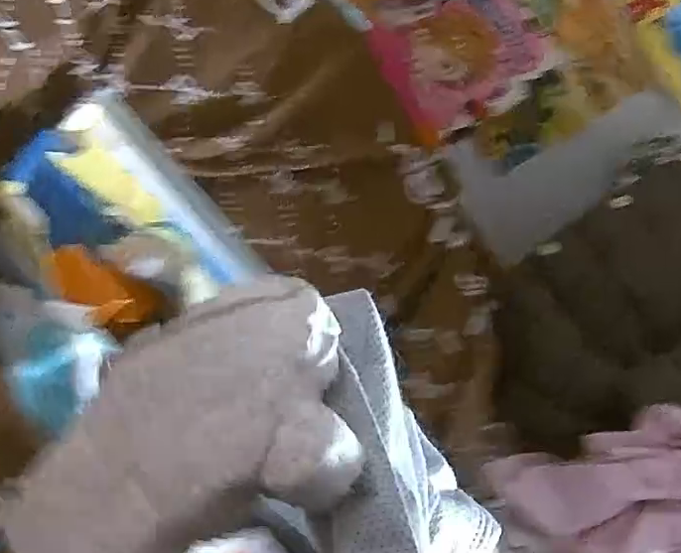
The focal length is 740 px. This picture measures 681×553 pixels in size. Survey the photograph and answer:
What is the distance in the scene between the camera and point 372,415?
129 mm

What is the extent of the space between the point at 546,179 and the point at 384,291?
0.701 m

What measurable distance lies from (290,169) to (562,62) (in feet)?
2.517

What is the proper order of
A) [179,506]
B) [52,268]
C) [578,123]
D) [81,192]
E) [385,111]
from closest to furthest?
[179,506], [52,268], [81,192], [385,111], [578,123]

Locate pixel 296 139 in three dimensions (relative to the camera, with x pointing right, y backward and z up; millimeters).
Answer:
(-46, -766, 143)

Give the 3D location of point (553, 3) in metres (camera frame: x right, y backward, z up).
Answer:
(0.372, -1.252, 0.509)

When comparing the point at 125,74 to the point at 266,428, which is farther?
the point at 125,74

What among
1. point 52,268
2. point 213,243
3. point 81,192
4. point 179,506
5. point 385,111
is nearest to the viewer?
point 179,506

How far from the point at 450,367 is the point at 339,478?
710mm

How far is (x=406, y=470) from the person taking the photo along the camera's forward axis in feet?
0.429

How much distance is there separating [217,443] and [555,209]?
4.534ft

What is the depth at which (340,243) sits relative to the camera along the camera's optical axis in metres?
0.796

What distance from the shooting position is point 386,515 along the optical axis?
12.4cm

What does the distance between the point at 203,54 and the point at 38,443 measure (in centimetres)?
49.8

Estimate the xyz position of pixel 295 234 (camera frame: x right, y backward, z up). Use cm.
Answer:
(-4.5, -74.6, 4.2)

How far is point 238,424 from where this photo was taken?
0.123 m

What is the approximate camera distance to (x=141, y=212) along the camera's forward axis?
0.554 meters

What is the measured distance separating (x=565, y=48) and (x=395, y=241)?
0.671 metres

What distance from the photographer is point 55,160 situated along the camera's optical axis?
447mm

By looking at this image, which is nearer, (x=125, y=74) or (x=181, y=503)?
(x=181, y=503)

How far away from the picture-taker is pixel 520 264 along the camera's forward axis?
3.803 feet

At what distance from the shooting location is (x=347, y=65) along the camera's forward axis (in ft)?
2.801
